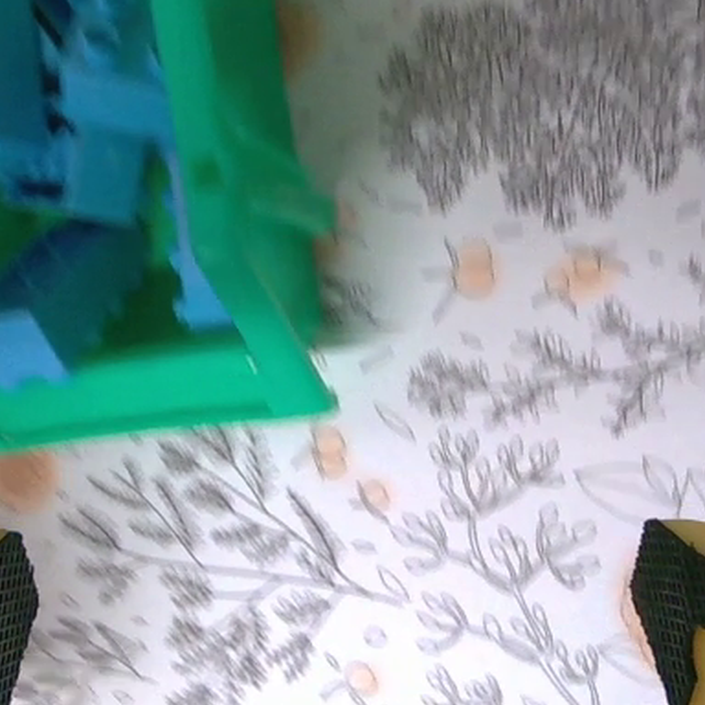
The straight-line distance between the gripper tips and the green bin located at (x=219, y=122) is 4 in.
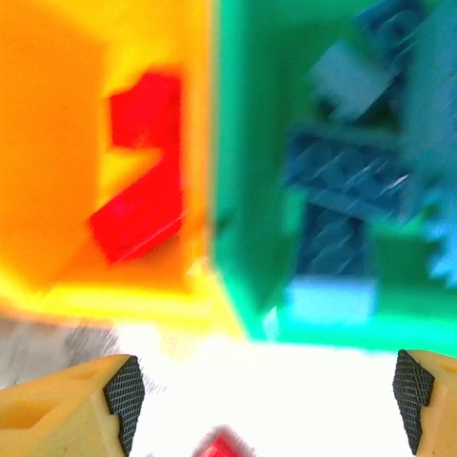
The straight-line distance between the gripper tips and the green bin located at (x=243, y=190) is 3 in.
